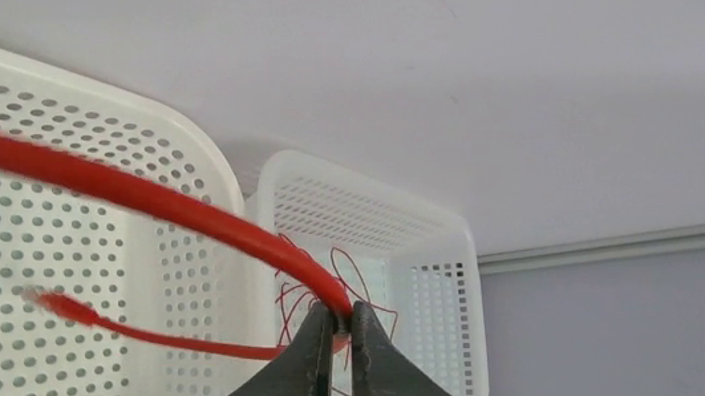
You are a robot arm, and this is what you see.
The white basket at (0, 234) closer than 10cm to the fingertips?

no

